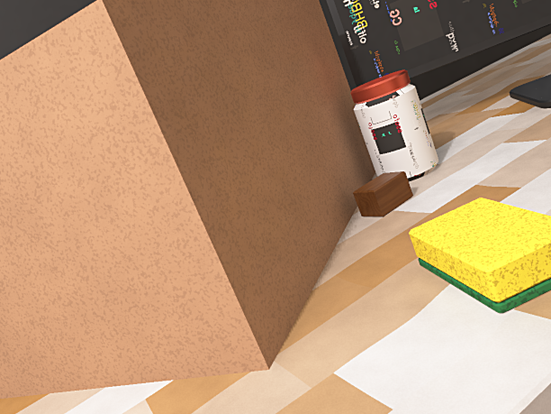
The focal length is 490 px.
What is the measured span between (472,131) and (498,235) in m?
0.388

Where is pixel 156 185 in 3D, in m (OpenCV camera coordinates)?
(-0.066, -0.012, 0.269)

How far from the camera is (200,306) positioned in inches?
11.43

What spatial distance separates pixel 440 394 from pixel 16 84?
274 millimetres

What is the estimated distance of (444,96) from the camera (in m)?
0.962

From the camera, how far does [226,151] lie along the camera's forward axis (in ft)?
1.011

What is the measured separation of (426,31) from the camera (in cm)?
64.5

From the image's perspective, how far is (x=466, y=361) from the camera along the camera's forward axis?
23.2cm

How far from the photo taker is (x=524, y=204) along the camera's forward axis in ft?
1.204

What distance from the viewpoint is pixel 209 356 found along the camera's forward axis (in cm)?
30.3

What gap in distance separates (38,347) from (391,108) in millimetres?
384

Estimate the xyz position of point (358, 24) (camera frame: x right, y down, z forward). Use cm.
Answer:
(11.1, -24.2, 65.5)

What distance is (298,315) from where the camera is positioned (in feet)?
1.115

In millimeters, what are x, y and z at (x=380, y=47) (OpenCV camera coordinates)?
(140, -214, 659)

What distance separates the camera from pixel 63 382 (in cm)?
36.6

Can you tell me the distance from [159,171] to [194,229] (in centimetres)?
3.7
